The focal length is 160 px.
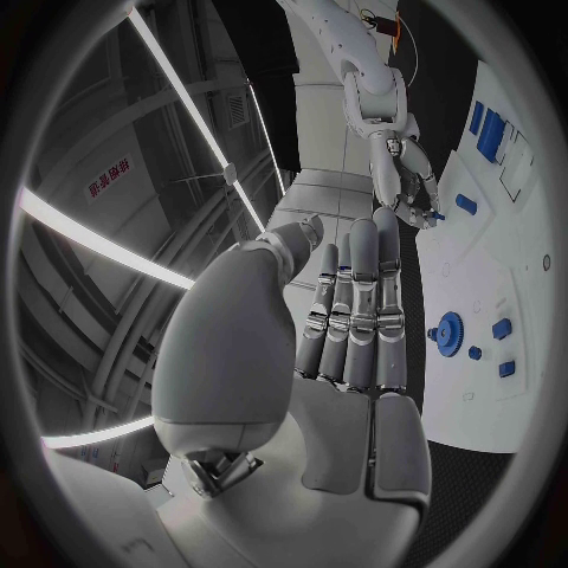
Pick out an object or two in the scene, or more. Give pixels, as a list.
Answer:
- knob (447, 335)

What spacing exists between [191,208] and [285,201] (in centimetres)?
163.6

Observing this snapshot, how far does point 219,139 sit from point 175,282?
299.3cm

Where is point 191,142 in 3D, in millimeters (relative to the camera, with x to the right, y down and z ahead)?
(-1588, -1884, 2008)

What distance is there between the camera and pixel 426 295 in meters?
0.252

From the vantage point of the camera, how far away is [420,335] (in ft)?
0.825

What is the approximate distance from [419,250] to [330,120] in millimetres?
1427

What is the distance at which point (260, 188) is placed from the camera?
4220mm

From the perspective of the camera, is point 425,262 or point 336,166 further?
point 336,166

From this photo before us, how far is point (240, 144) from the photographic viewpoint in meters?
3.444

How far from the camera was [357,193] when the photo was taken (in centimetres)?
186.1

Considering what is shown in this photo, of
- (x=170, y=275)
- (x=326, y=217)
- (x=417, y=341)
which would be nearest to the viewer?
(x=417, y=341)

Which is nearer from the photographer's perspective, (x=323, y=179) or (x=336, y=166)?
(x=336, y=166)

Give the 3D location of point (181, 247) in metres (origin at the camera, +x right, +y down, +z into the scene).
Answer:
(-1.569, -0.431, 2.087)

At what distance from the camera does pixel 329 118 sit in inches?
45.02

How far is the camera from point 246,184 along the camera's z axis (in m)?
3.443

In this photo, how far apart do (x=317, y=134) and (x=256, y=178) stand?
312.4cm

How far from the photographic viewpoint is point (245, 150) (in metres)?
3.632
